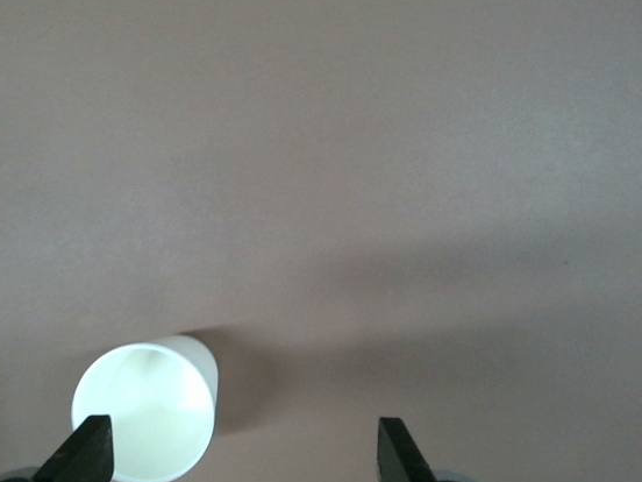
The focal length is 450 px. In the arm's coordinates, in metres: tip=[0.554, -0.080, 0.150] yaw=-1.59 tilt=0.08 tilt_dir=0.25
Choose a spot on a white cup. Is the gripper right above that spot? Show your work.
White cup: at (157, 385)
Spot straight below the gripper: (264, 356)
Gap right in the picture ~ -0.077 m
Gap up in the picture ~ -0.020 m
Picture right, in the arm's axes = (cos(yaw), sin(yaw)) = (cos(-1.59), sin(-1.59)) = (-0.019, -1.000)
Picture up, in the arm's axes = (-sin(yaw), cos(yaw)) = (1.000, -0.019)
Move = gap right * picture right + gap up * picture up = -0.077 * (-0.019, -1.000) + (-0.020) * (1.000, -0.019) = (-0.019, 0.077) m
Target = tip + move = (0.554, -0.080) + (-0.019, 0.077) = (0.535, -0.003) m
Length of the move = sqrt((-0.019)**2 + 0.077**2) = 0.079 m
Lined up (within 0.02 m)? 0.079 >= 0.02, so no
